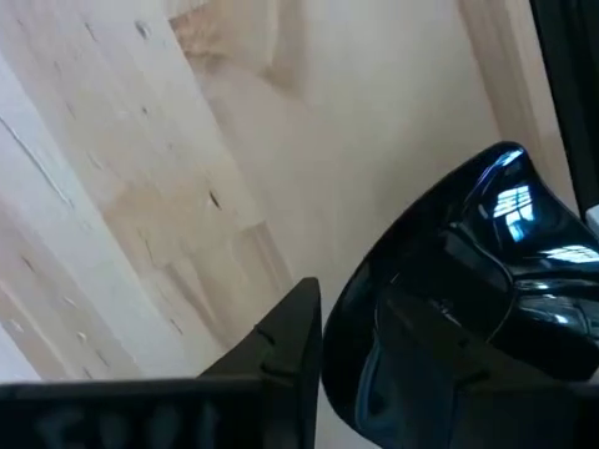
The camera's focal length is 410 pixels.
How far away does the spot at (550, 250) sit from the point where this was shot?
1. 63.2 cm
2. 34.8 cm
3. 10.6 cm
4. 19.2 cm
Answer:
3.
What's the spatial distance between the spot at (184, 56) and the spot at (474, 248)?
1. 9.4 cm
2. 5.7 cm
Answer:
1.
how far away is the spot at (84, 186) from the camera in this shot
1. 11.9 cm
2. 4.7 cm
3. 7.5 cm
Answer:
1.
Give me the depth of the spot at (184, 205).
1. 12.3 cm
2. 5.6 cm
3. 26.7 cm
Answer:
1.
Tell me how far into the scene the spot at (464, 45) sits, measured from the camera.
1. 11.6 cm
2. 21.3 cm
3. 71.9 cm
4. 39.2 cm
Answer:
1.
